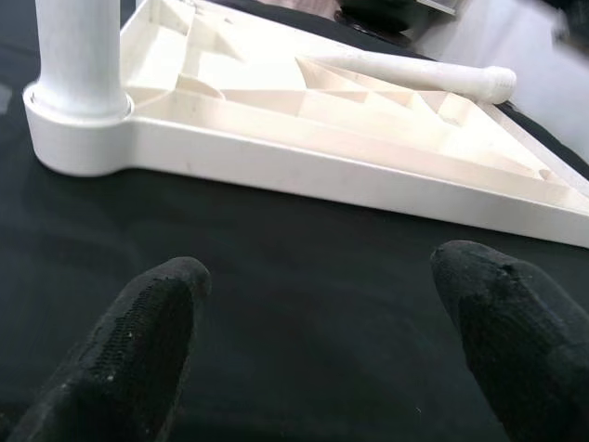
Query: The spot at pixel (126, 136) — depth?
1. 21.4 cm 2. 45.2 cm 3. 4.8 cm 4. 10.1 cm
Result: 1
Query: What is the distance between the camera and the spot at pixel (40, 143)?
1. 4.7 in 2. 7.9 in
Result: 2
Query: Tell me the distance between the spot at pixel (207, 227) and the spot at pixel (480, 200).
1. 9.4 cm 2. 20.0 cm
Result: 2
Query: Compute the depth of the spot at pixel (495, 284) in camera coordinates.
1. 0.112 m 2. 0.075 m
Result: 2
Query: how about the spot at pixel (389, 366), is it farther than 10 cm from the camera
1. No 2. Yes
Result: 2
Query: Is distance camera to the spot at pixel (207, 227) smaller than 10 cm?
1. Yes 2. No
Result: 2
